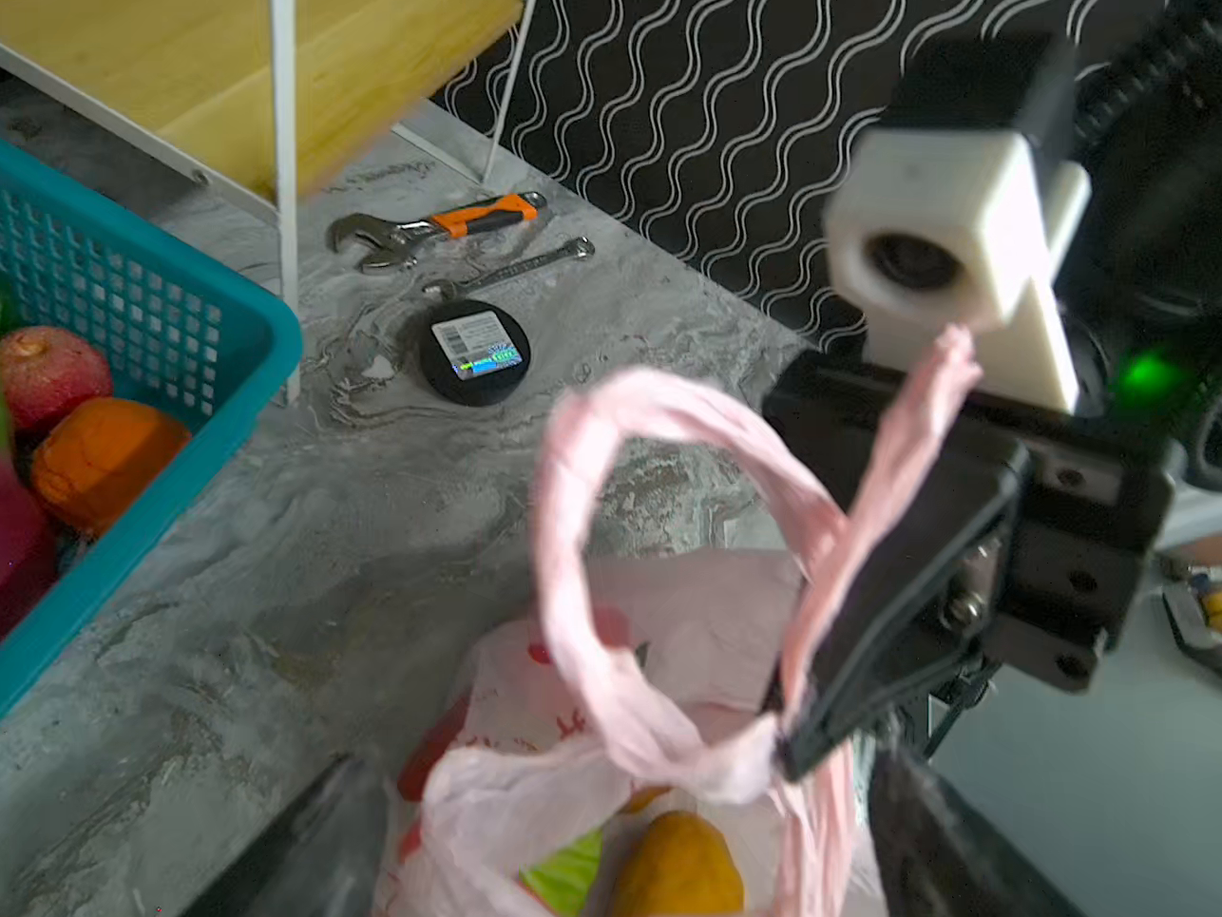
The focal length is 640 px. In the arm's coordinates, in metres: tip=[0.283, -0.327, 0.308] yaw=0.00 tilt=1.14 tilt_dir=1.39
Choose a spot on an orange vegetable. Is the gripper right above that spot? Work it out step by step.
Orange vegetable: at (112, 443)
Spot straight below the gripper: (484, 855)
Gap right in the image ≈ -0.173 m
Gap up in the image ≈ 0.160 m
Image right, in the arm's axes = (cos(yaw), sin(yaw)) = (cos(0.00), sin(0.00)) = (1.000, 0.000)
Image up, in the arm's axes = (-sin(yaw), cos(yaw)) = (0.000, 1.000)
Move = gap right * image right + gap up * image up = -0.173 * (1.000, 0.000) + 0.160 * (0.000, 1.000) = (-0.173, 0.160) m
New position = tip + move = (0.283, -0.327) + (-0.173, 0.160) = (0.110, -0.167) m
Distance to move = sqrt((-0.173)^2 + 0.160^2) = 0.236 m
Lined up (within 0.02 m)? 0.236 >= 0.02, so no
